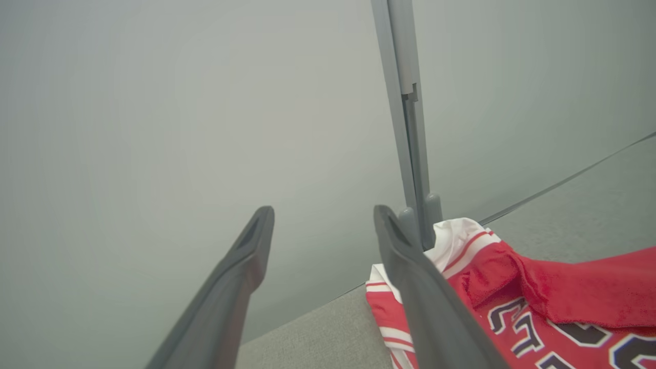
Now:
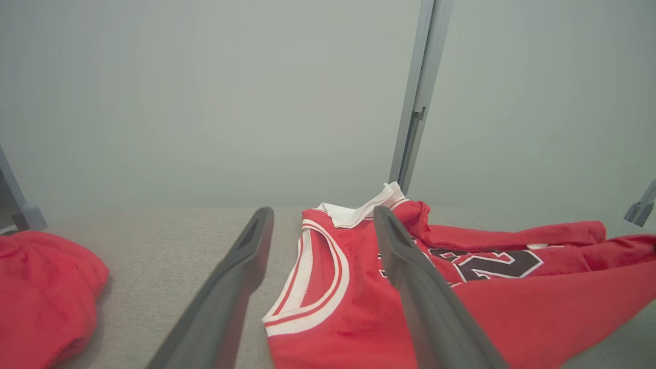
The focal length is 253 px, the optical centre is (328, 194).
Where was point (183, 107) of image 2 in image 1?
[88, 236]
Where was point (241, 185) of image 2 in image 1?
hidden
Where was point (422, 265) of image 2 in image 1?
on the gripper
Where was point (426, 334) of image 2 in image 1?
on the gripper
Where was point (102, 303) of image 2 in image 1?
out of view
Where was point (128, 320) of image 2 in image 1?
out of view
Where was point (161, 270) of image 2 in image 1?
out of view
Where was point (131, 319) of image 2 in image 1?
out of view
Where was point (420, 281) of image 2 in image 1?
on the gripper
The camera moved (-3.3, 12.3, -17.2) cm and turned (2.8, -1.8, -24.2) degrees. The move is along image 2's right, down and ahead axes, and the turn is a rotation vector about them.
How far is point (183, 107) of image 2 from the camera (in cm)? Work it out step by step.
In image 1: (88, 236)
Lens distortion: too large to triangulate
Estimated depth ≈ 56.2 cm
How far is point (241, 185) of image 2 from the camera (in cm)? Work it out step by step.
In image 1: hidden, so can't triangulate
Estimated depth ≈ 66.6 cm
